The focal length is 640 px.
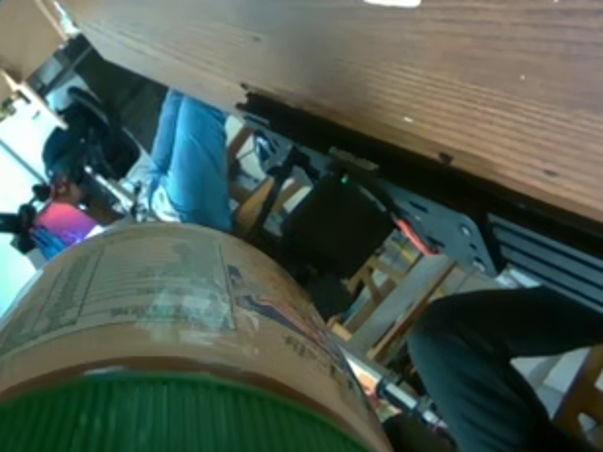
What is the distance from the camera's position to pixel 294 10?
15.25 inches

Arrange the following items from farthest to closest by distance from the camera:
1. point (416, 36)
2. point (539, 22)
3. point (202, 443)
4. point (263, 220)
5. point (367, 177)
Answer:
1. point (367, 177)
2. point (263, 220)
3. point (416, 36)
4. point (539, 22)
5. point (202, 443)

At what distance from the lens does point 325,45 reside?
39.5 centimetres

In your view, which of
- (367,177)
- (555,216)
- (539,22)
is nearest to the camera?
(539,22)

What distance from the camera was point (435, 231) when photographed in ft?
1.444

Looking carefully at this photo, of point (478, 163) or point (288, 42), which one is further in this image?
point (288, 42)

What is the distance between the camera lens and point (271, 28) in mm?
426

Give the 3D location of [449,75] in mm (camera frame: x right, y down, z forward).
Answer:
(71, -75, 334)

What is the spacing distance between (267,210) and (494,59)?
18.3 cm

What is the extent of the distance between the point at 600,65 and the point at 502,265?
18.2 centimetres

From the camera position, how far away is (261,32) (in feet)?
1.438

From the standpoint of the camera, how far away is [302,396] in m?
0.073

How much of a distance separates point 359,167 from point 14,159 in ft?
14.015

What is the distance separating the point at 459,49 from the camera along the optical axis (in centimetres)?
31.3

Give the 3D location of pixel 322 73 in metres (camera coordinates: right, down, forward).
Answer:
(0.012, -0.101, 0.430)

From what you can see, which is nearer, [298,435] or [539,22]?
[298,435]

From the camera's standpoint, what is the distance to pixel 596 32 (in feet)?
0.828

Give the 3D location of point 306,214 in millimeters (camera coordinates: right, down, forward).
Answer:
(1, -8, 451)

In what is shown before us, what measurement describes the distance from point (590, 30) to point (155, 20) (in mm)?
411

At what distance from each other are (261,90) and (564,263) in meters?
0.262

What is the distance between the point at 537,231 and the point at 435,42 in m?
0.122

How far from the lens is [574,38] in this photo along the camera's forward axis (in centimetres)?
26.1

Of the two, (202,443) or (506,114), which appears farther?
(506,114)
